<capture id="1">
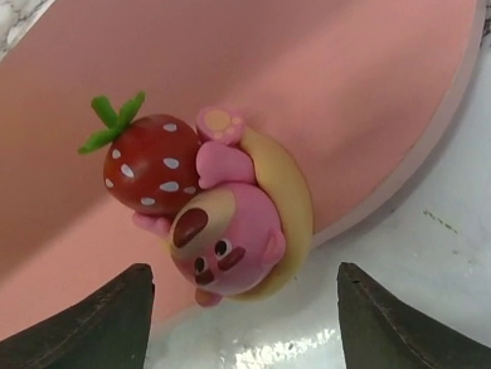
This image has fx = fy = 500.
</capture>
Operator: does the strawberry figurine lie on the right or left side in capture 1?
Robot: left
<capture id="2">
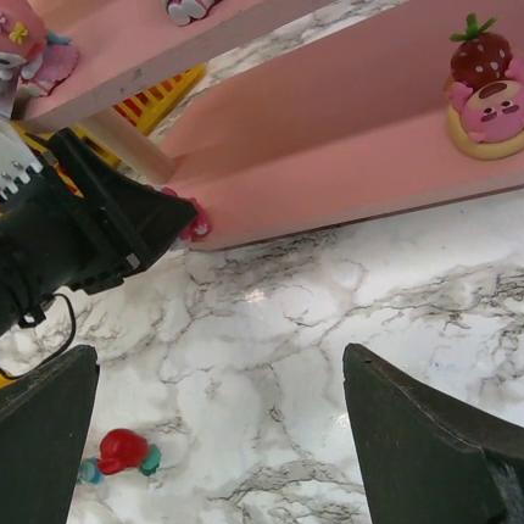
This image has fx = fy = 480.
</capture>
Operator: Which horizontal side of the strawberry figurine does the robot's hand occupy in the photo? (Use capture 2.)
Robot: left
